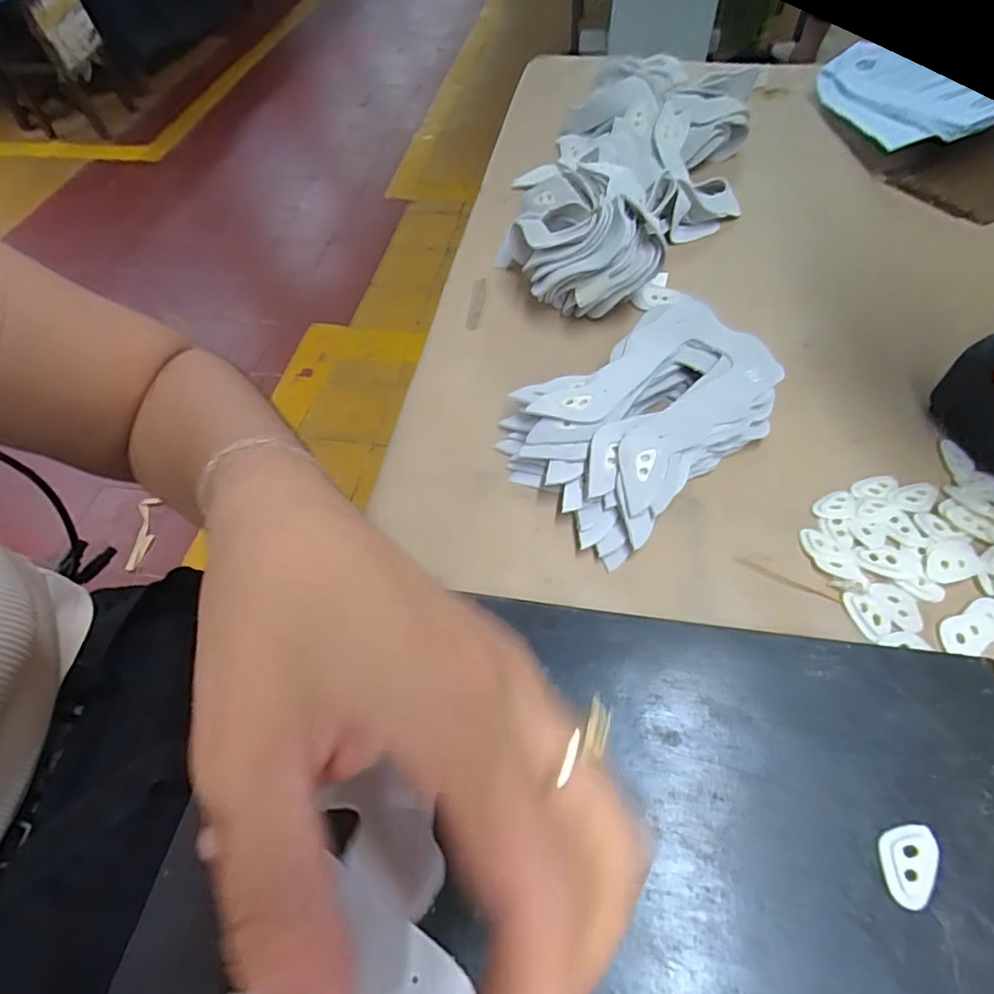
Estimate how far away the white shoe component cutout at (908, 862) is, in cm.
18.6
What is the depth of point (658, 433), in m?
0.29
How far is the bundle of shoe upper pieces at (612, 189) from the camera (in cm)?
42.7
